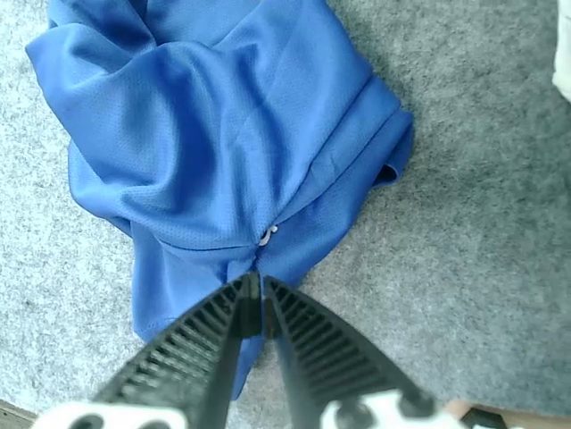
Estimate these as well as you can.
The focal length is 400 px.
estimated 3D distance, the point at column 403, row 40 to the blue shirt at column 223, row 134	97 mm
camera depth of the blue shirt at column 223, row 134	184 mm
range to the point at column 51, row 334	273 mm
